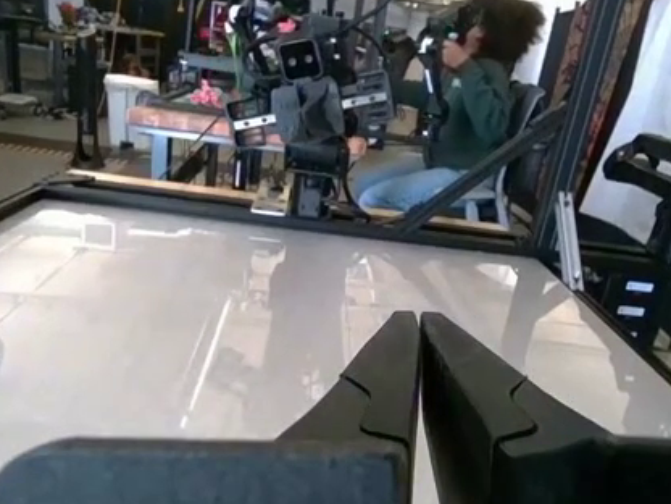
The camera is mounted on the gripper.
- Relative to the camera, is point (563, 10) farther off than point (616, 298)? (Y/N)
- Y
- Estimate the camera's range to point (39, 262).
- 0.56 metres
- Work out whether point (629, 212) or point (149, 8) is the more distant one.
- point (149, 8)
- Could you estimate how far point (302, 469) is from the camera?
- 0.03 metres
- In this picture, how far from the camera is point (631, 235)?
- 2.65 metres
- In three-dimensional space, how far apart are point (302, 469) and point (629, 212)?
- 3.06 metres
